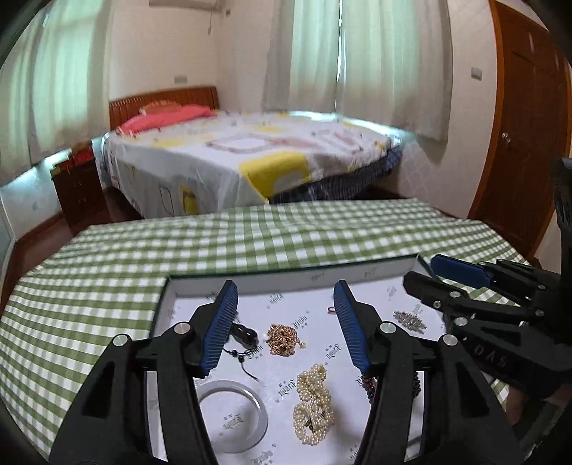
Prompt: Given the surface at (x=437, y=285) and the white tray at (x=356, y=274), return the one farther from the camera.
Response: the white tray at (x=356, y=274)

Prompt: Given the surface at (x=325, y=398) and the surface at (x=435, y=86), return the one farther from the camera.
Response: the surface at (x=435, y=86)

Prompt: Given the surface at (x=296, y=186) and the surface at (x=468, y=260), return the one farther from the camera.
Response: the surface at (x=296, y=186)

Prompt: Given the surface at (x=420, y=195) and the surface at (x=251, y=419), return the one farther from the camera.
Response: the surface at (x=420, y=195)

